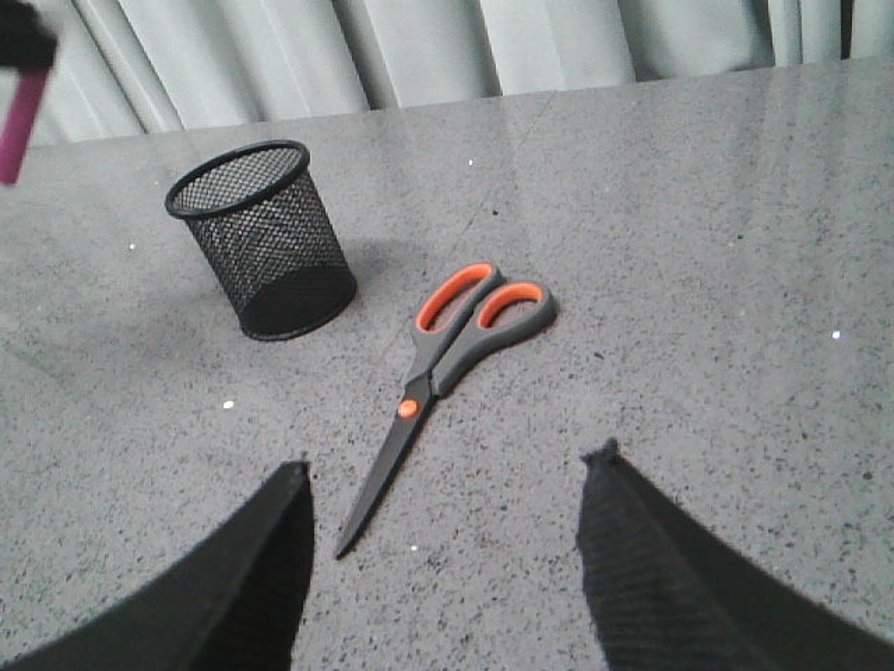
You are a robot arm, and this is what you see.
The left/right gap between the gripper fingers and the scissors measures 1.3 cm right.
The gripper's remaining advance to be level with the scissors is 27.1 cm.
